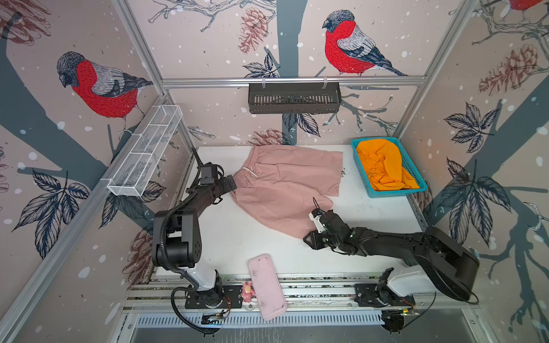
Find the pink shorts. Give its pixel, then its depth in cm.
(284, 190), 102.4 cm
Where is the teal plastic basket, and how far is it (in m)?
(385, 169), 1.019 m
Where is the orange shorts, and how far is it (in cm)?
(382, 158), 105.4 cm
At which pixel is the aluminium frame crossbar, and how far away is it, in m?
(421, 82), 0.937 m
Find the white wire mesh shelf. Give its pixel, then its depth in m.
(130, 178), 0.706 m
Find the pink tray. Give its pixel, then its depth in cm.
(269, 296), 72.3 cm
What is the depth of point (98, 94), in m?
0.66
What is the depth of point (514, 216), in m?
0.58
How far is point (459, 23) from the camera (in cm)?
75.8
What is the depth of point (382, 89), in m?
0.99
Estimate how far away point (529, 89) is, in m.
0.54
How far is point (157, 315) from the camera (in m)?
0.72
